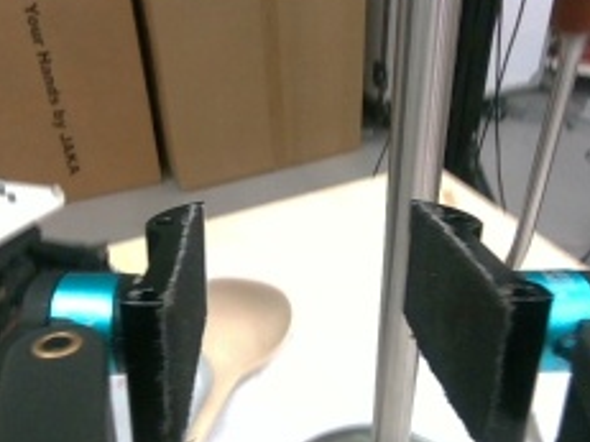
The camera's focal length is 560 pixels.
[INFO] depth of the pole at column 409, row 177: 0.20 metres.
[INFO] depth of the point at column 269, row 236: 0.61 metres.
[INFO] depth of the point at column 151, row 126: 1.93 metres.
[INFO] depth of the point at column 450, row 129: 1.54 metres.
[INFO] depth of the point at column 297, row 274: 0.54 metres.
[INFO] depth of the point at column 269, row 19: 1.81 metres.
